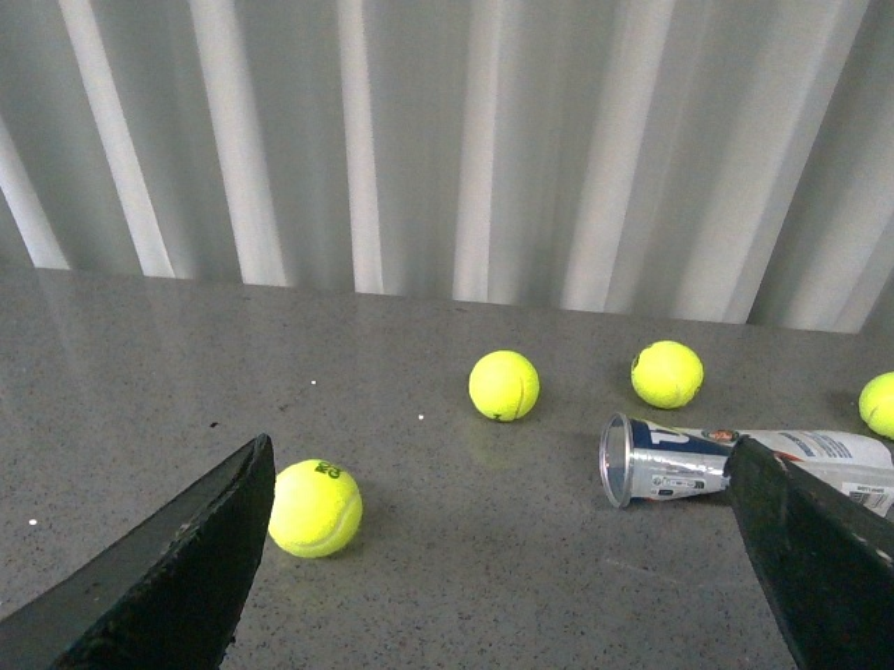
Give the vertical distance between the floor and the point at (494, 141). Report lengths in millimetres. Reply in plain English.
Its height is 212 mm.
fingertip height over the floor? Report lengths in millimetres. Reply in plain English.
I'd estimate 272 mm.
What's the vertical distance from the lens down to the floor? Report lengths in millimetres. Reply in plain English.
It's 343 mm up.
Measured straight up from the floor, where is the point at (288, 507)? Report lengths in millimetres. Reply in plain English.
It's 56 mm up.
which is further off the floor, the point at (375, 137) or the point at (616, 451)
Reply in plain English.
It's the point at (375, 137).
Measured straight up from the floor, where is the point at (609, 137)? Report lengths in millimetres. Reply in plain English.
It's 225 mm up.
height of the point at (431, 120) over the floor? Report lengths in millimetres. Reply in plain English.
Its height is 226 mm.
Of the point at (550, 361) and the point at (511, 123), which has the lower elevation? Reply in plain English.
The point at (550, 361) is lower.
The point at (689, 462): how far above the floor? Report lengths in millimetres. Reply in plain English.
Its height is 62 mm.
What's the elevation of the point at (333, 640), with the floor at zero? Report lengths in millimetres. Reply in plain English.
It's 0 mm up.
